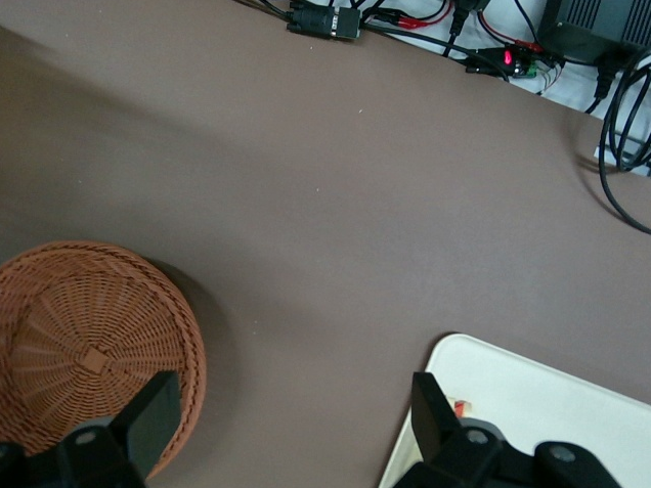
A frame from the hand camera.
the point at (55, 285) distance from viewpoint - 485 mm
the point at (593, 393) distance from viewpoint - 492 mm
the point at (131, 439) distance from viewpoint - 113 mm
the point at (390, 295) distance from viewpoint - 496 mm
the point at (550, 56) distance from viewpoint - 490 mm
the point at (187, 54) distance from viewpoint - 503 mm
